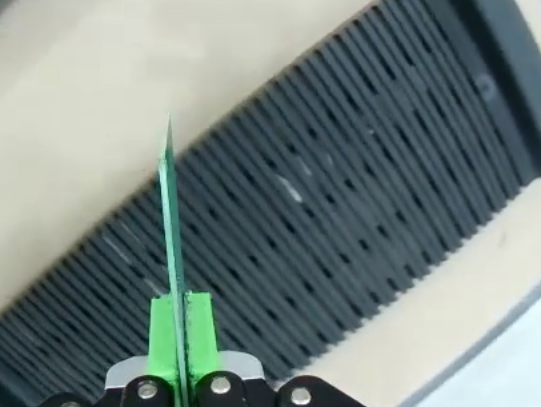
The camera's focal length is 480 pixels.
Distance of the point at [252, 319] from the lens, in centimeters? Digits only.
32.6

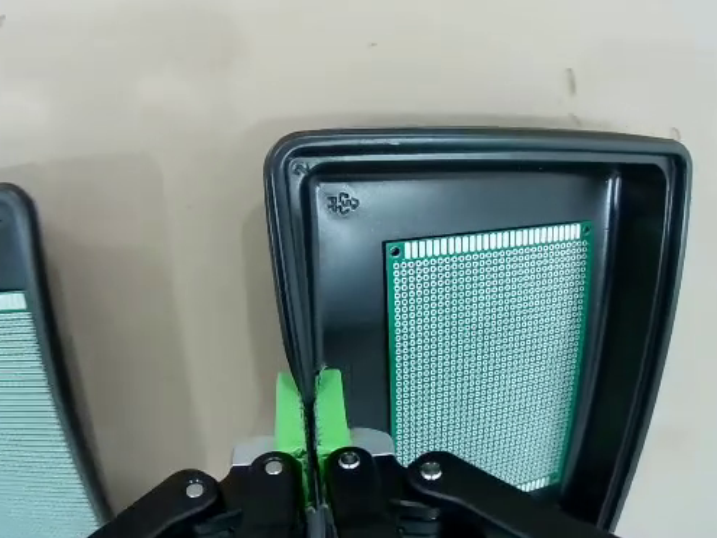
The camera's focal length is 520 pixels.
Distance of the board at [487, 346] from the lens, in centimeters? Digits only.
17.2

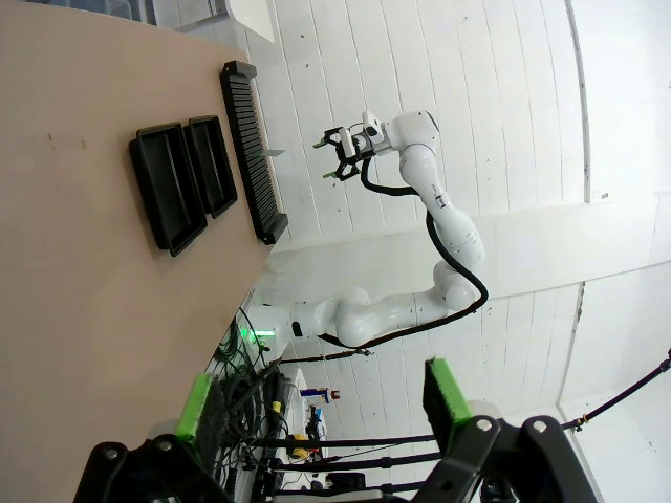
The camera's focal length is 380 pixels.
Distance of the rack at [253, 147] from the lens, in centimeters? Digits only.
95.9

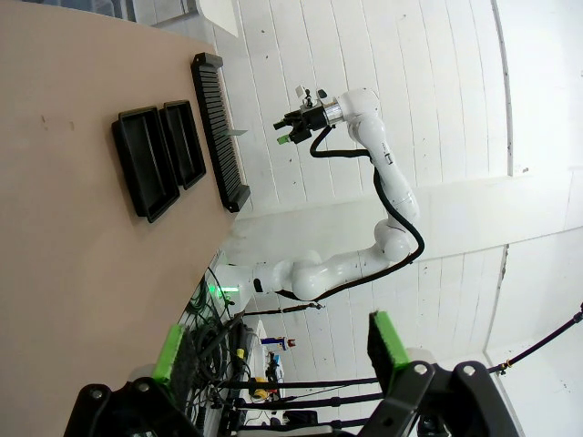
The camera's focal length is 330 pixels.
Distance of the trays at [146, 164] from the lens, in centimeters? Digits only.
56.3

